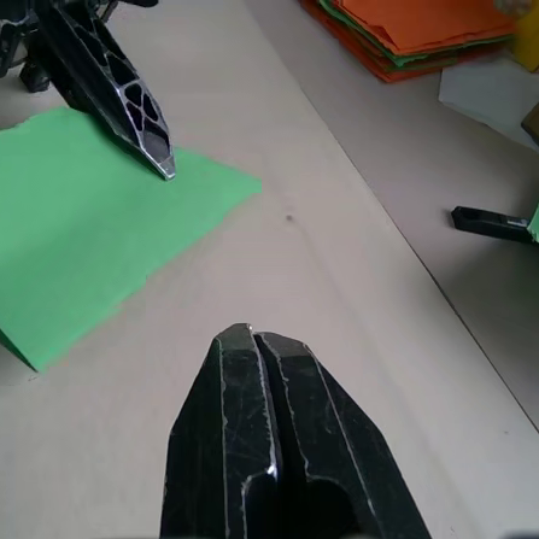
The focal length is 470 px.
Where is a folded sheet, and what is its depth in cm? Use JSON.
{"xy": [68, 235], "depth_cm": 18.1}
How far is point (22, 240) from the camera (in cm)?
17.4
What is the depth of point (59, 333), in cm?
16.6
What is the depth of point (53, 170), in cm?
18.7
